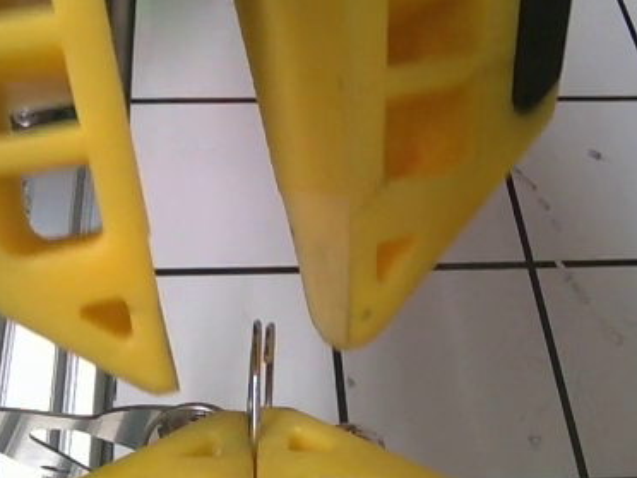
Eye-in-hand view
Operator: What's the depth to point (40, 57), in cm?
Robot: ~6.1 centimetres
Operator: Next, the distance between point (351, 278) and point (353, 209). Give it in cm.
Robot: ~0.9 centimetres
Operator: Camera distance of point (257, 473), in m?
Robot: ~0.073 metres
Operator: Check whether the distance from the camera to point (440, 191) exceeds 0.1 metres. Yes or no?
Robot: no
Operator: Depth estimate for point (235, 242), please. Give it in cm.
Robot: ~32.8 centimetres
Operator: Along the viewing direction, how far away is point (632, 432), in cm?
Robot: ~31.7 centimetres
